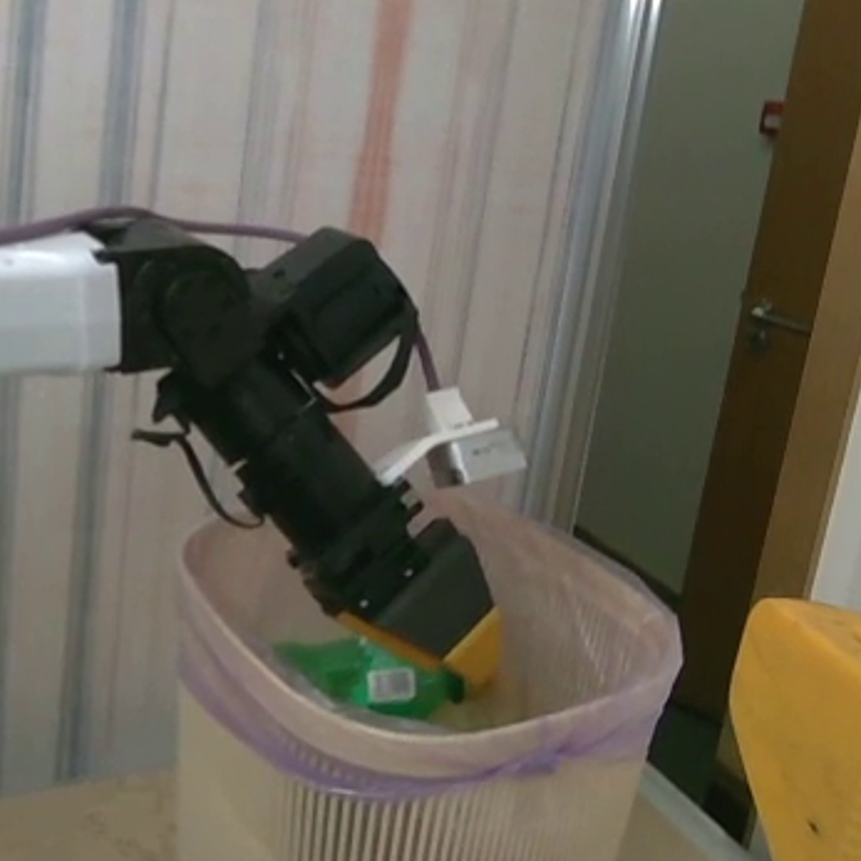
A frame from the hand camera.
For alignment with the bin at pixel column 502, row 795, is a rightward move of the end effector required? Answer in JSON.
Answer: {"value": true}
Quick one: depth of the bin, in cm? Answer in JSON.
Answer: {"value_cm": 44.3}
